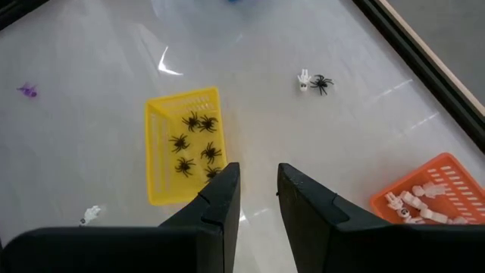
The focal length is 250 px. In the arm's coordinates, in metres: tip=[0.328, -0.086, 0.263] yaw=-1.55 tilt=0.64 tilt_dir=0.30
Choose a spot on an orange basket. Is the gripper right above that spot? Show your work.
Orange basket: at (462, 203)
Where the gripper would land: (284, 193)
Error right in the picture ≈ 0.219 m
Error up in the picture ≈ -0.014 m
Picture right, in the arm's axes = (cos(yaw), sin(yaw)) = (cos(-1.55), sin(-1.55)) = (0.021, -1.000)
Picture up, in the arm's axes = (-sin(yaw), cos(yaw)) = (1.000, 0.021)
Move = error right × picture right + error up × picture up = 0.219 × (0.021, -1.000) + (-0.014) × (1.000, 0.021) = (-0.009, -0.219) m
Goal = tip + move = (0.328, -0.086) + (-0.009, -0.219) = (0.319, -0.305) m
Distance to move = √((-0.009)² + (-0.219)²) = 0.219 m
Lined up (within 0.02 m)? 0.219 ≥ 0.02, so no
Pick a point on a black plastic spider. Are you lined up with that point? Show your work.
Black plastic spider: at (320, 83)
Where the gripper would land: (284, 193)
Error right in the picture ≈ 0.062 m
Error up in the picture ≈ 0.163 m
Picture right, in the arm's axes = (cos(yaw), sin(yaw)) = (cos(-1.55), sin(-1.55)) = (0.021, -1.000)
Picture up, in the arm's axes = (-sin(yaw), cos(yaw)) = (1.000, 0.021)
Move = error right × picture right + error up × picture up = 0.062 × (0.021, -1.000) + 0.163 × (1.000, 0.021) = (0.164, -0.059) m
Goal = tip + move = (0.328, -0.086) + (0.164, -0.059) = (0.492, -0.145) m
Distance to move = √(0.164² + (-0.059)²) = 0.174 m
Lined up (within 0.02 m)? 0.174 ≥ 0.02, so no
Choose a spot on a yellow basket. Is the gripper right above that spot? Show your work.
Yellow basket: at (172, 188)
Where the gripper would land: (284, 193)
Error right in the picture ≈ -0.168 m
Error up in the picture ≈ 0.006 m
Picture right, in the arm's axes = (cos(yaw), sin(yaw)) = (cos(-1.55), sin(-1.55)) = (0.021, -1.000)
Picture up, in the arm's axes = (-sin(yaw), cos(yaw)) = (1.000, 0.021)
Move = error right × picture right + error up × picture up = -0.168 × (0.021, -1.000) + 0.006 × (1.000, 0.021) = (0.002, 0.168) m
Goal = tip + move = (0.328, -0.086) + (0.002, 0.168) = (0.330, 0.082) m
Distance to move = √(0.002² + 0.168²) = 0.168 m
Lined up (within 0.02 m)? 0.168 ≥ 0.02, so no
